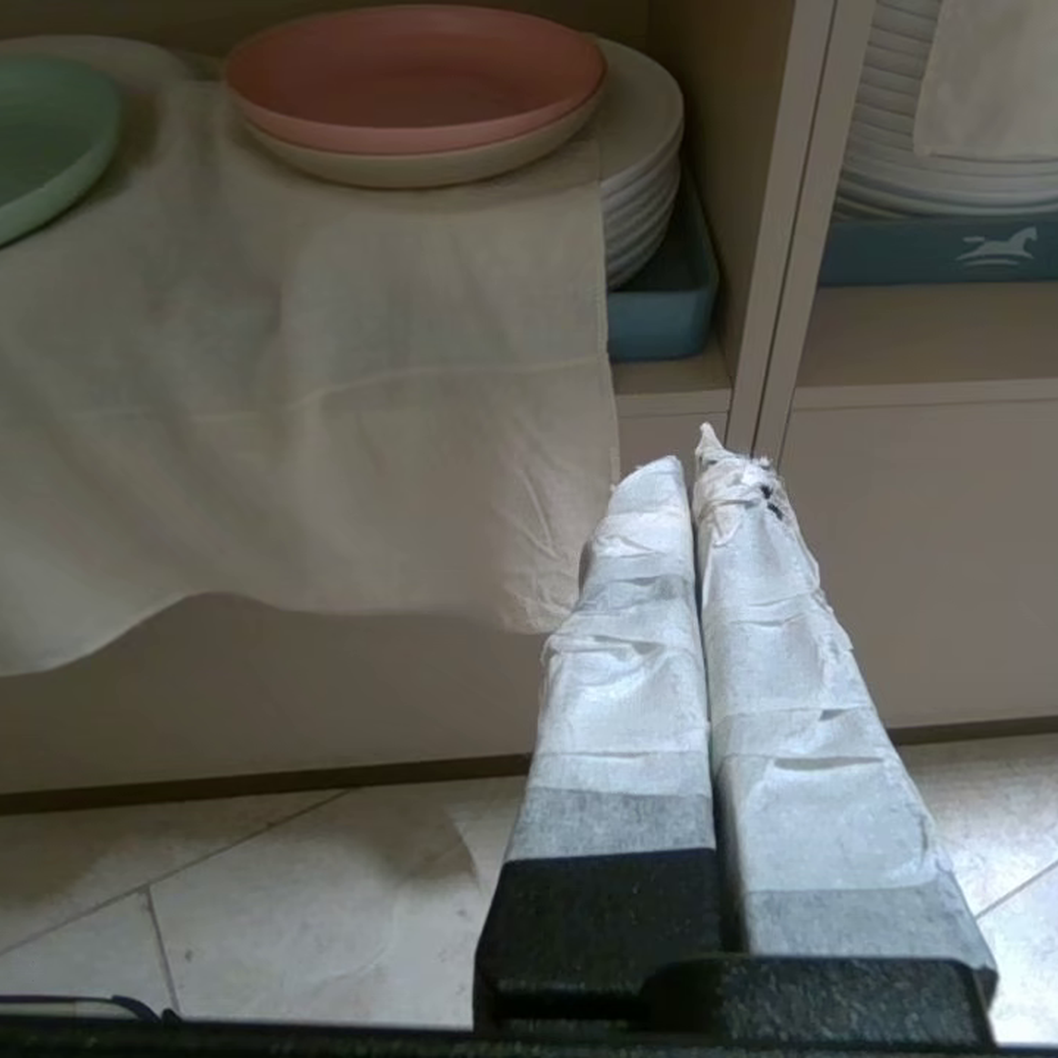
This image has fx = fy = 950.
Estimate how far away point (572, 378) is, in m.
0.459
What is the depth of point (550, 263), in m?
0.434
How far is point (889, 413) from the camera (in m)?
0.489
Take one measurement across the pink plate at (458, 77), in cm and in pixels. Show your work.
Real span ≈ 18.6 cm
Endpoints: (228, 88), (603, 71)
Span in pixels = √((603 - 228)² + (88 - 71)²) = 375 px
